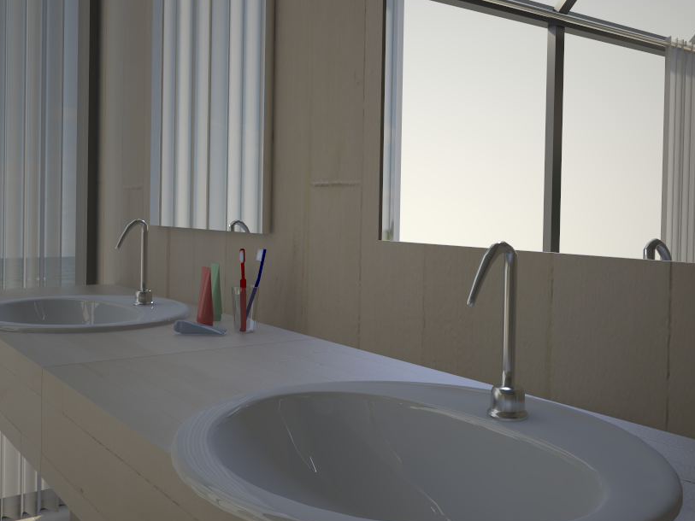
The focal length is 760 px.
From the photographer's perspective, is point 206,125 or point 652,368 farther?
point 206,125

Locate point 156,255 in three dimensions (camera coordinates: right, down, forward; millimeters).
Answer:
(-560, -15, 2221)

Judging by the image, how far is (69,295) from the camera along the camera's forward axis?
2187mm

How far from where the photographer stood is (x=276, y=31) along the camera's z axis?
1646 millimetres

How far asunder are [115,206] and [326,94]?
124cm

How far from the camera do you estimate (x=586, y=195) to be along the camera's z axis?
3.33ft

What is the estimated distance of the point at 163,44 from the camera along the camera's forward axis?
209 cm

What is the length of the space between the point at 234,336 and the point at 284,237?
0.24m

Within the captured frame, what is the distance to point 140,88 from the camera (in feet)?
7.54

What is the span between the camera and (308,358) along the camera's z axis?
134 centimetres

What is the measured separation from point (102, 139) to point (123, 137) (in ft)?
0.69

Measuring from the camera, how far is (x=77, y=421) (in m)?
1.08

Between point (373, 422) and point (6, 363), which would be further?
point (6, 363)

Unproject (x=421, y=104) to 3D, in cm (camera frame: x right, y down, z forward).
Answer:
(13, -27, 127)

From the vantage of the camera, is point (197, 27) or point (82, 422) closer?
point (82, 422)

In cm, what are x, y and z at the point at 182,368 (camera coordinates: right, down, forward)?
(-27, 17, 124)

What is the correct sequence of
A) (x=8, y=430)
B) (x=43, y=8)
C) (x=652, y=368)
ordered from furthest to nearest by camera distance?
(x=43, y=8) > (x=8, y=430) > (x=652, y=368)

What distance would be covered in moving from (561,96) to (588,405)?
42 cm

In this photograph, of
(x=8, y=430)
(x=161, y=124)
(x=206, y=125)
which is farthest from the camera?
(x=161, y=124)

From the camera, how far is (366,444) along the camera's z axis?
103cm

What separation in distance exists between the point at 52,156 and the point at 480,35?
1.74m

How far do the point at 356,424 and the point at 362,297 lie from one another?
407 mm

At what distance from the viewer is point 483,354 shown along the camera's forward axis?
46.1 inches
